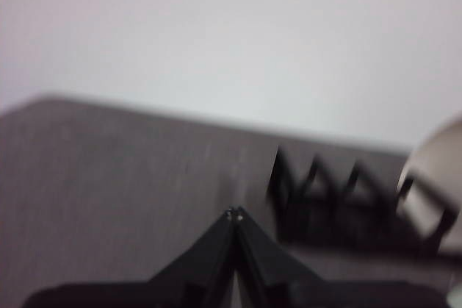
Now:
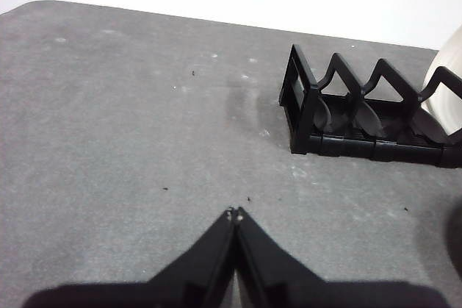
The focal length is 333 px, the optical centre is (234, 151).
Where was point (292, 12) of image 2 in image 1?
[277, 117]
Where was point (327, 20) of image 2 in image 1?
[309, 125]
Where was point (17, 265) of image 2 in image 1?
out of view
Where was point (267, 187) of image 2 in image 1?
hidden
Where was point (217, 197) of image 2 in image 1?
hidden
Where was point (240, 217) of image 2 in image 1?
on the gripper
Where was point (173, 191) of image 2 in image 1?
hidden
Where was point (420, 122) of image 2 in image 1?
[395, 222]
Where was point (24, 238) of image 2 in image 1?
out of view
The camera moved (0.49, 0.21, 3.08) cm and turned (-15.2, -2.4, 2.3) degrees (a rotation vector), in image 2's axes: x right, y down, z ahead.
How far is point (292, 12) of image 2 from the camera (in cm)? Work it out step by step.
Match in image 1: (277, 117)
Lens distortion: small
With the camera's turn undone = (277, 117) rotated by (15.2, 2.4, -2.3) degrees = (291, 20)
Shift in y = 20 - 12 = 8 px, too small to triangulate
Estimated depth ~ 67.5 cm
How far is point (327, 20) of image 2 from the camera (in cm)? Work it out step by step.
Match in image 1: (309, 125)
Lens distortion: small
With the camera's turn undone = (309, 125) rotated by (15.2, 2.4, -2.3) degrees = (326, 28)
Shift in y = 28 - 20 = 8 px, too small to triangulate
Estimated depth ~ 68.7 cm
